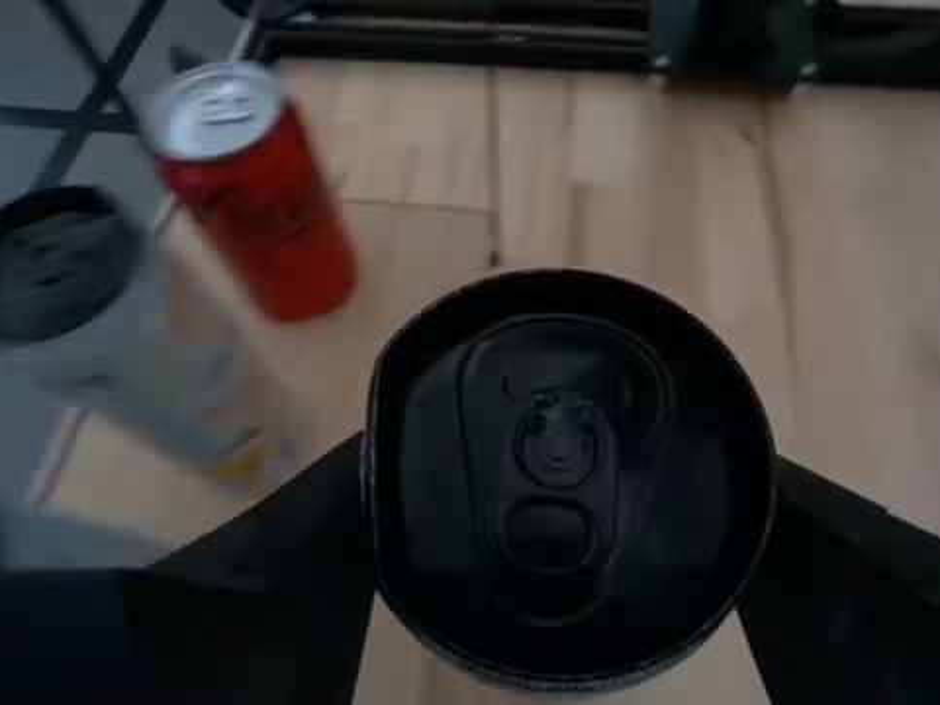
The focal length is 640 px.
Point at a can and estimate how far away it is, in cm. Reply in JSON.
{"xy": [228, 136], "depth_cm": 24.8}
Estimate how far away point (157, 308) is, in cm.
18.6
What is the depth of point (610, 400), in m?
0.084
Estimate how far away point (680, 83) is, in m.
0.501
